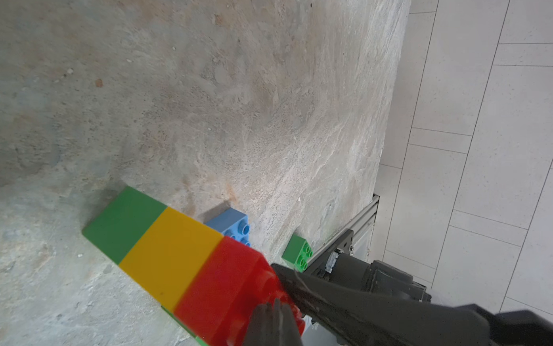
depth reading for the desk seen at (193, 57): 15.0cm
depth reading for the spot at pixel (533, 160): 52.3cm
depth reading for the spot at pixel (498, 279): 60.6cm
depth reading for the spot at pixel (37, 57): 9.8cm
